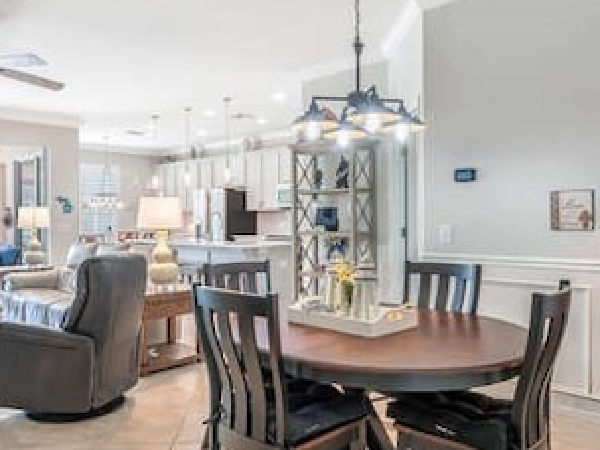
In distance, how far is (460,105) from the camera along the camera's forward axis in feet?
13.1

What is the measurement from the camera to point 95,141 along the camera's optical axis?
10.3 m

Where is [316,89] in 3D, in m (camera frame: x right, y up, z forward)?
(0.16, 1.33, 5.91)

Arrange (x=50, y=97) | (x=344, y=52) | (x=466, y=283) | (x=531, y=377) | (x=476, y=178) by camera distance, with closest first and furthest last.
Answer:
(x=531, y=377), (x=466, y=283), (x=476, y=178), (x=344, y=52), (x=50, y=97)

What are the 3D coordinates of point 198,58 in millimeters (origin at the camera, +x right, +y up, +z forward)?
(-973, 1562, 5568)

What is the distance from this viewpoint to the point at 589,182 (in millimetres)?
3451

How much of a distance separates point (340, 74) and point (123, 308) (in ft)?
10.7

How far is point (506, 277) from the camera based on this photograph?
3779mm

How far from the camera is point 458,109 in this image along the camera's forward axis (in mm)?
3999

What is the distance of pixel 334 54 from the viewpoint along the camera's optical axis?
17.9ft

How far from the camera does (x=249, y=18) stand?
179 inches

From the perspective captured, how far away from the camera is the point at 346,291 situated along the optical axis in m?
2.50

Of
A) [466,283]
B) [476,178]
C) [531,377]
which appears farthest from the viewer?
[476,178]

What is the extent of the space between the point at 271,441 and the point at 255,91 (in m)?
5.46

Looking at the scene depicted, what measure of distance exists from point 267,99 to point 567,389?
4.95m

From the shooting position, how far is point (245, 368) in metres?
1.96

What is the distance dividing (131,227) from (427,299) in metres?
8.93

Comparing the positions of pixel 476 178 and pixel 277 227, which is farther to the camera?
pixel 277 227

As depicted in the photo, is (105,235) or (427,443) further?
(105,235)

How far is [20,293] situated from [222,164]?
5684mm

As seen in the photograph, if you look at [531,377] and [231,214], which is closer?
[531,377]

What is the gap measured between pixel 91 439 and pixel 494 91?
3258mm

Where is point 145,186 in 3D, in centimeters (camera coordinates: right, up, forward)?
(-309, 73, 1139)
